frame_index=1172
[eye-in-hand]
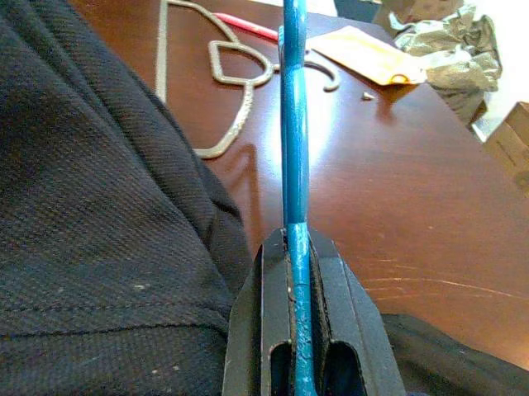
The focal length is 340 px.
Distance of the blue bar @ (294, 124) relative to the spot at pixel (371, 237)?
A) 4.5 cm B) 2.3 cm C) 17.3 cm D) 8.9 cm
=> C
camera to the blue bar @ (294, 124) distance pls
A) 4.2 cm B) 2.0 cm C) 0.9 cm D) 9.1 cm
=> D
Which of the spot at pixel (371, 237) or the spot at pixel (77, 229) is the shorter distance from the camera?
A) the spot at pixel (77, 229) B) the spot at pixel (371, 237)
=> A
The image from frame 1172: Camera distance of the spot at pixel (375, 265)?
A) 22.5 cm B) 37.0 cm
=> A
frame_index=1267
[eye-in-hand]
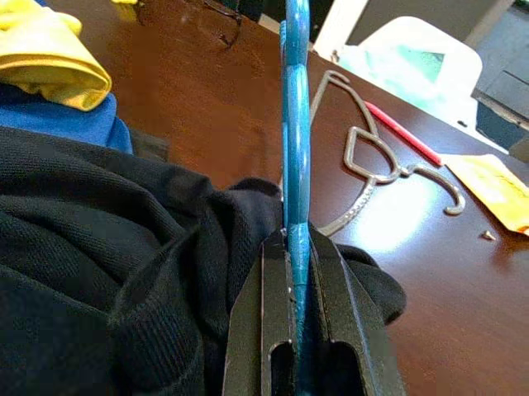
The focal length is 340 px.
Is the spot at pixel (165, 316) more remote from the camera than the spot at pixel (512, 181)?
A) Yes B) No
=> B
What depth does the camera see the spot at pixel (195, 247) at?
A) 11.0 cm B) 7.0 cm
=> A
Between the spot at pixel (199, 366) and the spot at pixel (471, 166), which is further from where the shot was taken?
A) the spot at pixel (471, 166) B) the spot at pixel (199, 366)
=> A
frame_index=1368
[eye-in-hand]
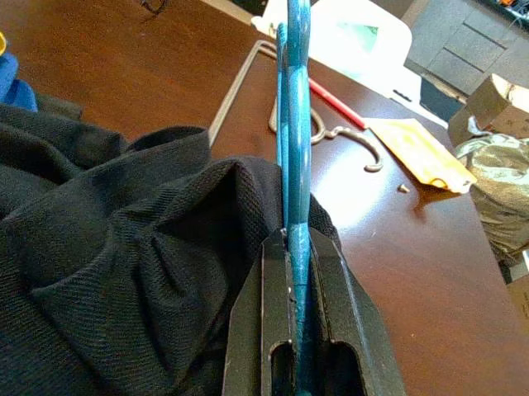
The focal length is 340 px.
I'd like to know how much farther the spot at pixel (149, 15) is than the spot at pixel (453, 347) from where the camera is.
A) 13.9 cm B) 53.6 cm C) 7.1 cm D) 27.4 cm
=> A
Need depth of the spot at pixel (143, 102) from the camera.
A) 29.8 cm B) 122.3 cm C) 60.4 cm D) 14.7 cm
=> A
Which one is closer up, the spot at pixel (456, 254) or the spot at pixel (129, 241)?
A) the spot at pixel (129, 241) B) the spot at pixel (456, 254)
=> A
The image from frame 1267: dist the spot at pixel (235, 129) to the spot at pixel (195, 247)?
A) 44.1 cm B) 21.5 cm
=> B
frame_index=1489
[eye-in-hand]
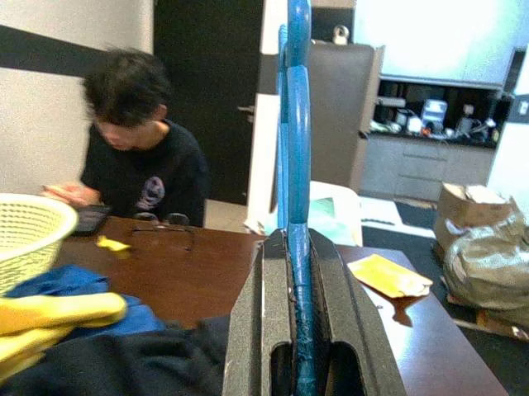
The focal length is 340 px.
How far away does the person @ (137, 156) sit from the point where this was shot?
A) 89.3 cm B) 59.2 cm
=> A
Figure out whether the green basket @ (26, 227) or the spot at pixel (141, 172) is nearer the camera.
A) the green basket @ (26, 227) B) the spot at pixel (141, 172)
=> A
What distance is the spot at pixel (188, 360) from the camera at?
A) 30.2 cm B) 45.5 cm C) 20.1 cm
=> A
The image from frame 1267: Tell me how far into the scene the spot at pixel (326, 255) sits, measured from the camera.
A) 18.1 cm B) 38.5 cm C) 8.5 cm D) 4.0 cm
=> C
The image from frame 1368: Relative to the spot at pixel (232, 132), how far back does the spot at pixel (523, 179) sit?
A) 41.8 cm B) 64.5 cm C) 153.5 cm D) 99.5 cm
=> D
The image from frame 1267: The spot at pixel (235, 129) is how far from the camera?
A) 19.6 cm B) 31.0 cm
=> B
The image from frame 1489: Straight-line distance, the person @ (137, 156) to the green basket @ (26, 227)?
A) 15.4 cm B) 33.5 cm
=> B
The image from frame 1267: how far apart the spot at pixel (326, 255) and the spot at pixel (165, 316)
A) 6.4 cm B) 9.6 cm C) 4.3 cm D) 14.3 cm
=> C
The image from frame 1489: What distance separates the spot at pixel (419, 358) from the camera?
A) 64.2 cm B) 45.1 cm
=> B
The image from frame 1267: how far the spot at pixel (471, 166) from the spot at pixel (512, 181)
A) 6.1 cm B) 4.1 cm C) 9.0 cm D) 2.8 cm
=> A
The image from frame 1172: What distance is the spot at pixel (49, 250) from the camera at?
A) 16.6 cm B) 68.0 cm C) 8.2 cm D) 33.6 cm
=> C
